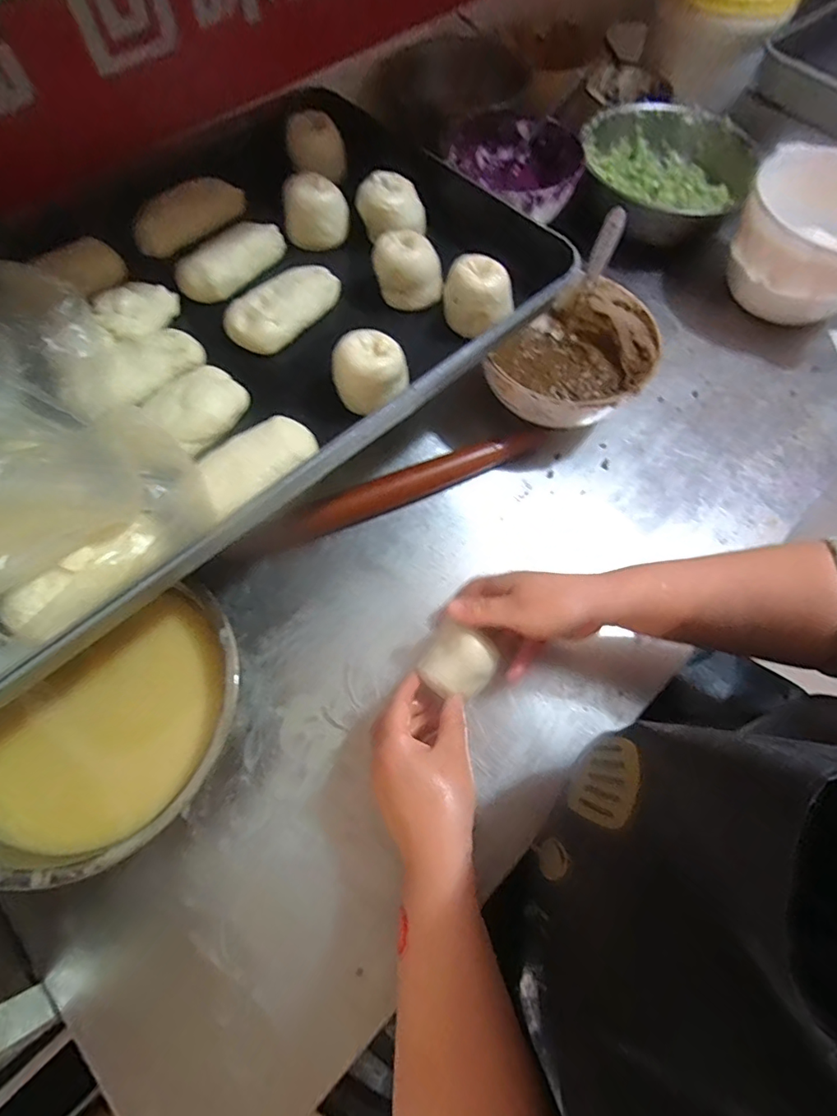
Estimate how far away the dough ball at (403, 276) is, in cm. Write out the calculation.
Edges: (407, 230), (407, 312)
True size ≈ 7.4 cm
Apparent size = 312 - 230 = 82 px
Focal length ≈ 510 px
Distance = focal length * true size / apparent size = 510 * 7.4 / 82 = 46.0 cm
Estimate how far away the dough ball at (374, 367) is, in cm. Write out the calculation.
Edges: (365, 328), (365, 416)
True size ≈ 7.0 cm
Apparent size = 416 - 328 = 88 px
Distance = focal length * true size / apparent size = 510 * 7.0 / 88 = 40.6 cm
